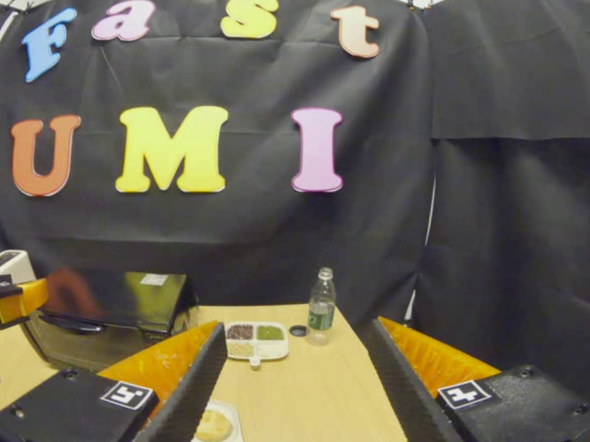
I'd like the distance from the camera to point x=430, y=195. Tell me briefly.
About 93.3 cm from the camera.
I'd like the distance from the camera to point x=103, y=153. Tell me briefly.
About 71.3 cm from the camera.
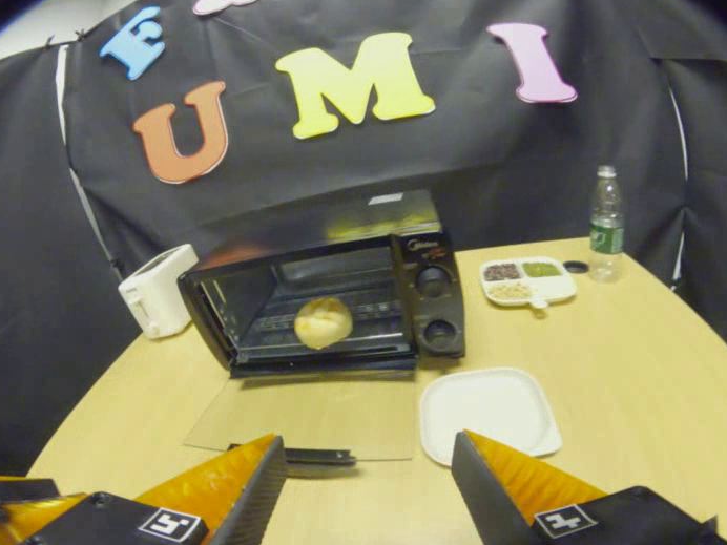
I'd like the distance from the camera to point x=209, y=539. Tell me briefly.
About 5.5 cm from the camera.
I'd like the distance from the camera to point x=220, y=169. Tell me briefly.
About 82.2 cm from the camera.
